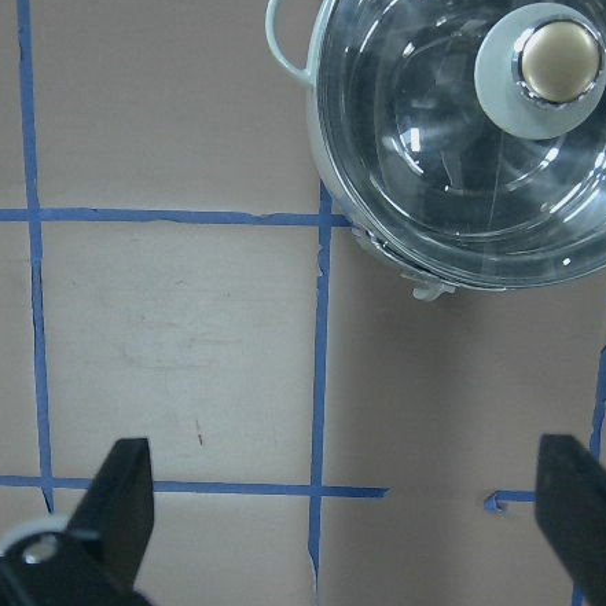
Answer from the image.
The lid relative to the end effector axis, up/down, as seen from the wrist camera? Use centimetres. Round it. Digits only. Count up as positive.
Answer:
9
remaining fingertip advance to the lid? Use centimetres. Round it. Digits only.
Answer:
20
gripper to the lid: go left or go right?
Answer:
right
